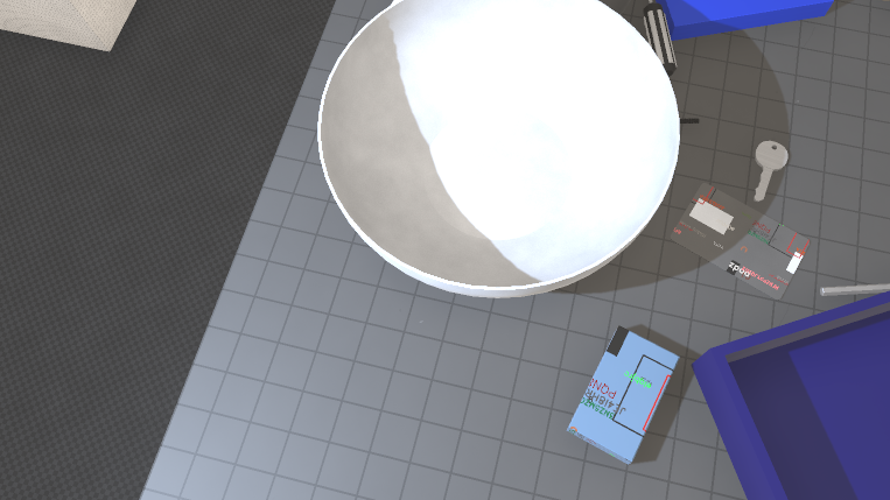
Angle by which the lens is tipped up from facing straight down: 21 degrees
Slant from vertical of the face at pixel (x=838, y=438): 90 degrees
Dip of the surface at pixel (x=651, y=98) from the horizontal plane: 72 degrees
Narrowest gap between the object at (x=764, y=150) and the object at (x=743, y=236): 0.006 m
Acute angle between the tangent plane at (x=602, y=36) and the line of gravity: 18 degrees
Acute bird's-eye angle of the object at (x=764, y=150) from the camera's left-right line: 65 degrees
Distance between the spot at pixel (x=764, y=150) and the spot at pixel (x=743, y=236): 0.072 m
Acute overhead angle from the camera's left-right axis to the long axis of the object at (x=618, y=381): 60 degrees
